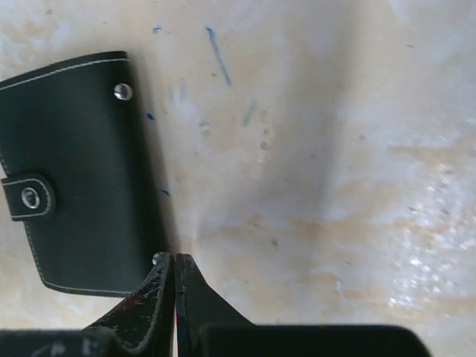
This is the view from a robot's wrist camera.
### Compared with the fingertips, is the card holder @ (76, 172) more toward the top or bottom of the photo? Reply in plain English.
The card holder @ (76, 172) is nearer the top of the photo than the fingertips.

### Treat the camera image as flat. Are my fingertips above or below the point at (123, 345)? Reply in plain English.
The fingertips appear above the point at (123, 345) in the camera image.

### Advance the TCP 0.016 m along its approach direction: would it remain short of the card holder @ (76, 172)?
yes

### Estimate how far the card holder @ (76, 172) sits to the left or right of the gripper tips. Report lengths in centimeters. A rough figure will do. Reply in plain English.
The off-center distance of the card holder @ (76, 172) from the gripper centerline is 4 cm to the left.

